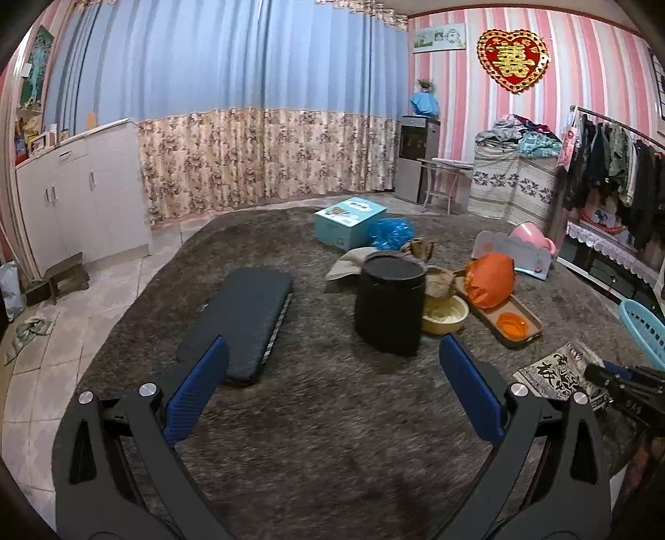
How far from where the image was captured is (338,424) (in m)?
0.165

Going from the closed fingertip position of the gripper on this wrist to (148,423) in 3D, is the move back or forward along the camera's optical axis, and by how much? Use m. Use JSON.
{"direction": "back", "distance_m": 0.085}

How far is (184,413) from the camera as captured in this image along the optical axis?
0.061 m

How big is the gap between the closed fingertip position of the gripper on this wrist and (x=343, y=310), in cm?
14.8

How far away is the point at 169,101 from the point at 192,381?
2372mm

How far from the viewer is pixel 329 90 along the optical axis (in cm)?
221.5

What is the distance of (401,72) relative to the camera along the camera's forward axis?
2476mm

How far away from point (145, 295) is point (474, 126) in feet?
9.962

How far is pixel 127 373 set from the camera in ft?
0.545

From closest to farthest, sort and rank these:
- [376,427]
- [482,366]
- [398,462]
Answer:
[482,366] < [398,462] < [376,427]

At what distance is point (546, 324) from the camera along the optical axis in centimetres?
23.9

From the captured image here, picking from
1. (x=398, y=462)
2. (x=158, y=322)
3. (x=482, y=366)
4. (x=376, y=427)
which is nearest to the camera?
(x=482, y=366)

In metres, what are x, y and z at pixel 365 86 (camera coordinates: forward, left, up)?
(2.358, -0.361, 1.989)

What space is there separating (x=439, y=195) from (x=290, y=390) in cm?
281.0

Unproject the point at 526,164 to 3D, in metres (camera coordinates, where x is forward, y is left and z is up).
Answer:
(1.505, -1.546, 0.803)

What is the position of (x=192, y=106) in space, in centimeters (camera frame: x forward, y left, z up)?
(161.9, 118.1, 133.4)

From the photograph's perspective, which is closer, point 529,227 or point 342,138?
point 529,227

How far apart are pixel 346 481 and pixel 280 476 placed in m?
0.044

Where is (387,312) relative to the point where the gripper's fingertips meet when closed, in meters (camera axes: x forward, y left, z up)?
(0.088, -0.048, -0.007)

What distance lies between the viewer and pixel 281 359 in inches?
8.51

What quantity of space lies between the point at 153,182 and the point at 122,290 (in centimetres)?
111.3

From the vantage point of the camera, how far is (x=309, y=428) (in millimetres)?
161

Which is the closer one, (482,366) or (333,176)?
(482,366)

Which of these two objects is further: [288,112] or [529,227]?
[288,112]

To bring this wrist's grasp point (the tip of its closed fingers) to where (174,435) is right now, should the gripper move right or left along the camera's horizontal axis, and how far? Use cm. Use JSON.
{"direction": "left", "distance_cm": 4.7}

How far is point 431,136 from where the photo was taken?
8.231 ft

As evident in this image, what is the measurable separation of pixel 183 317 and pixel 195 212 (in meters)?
2.202
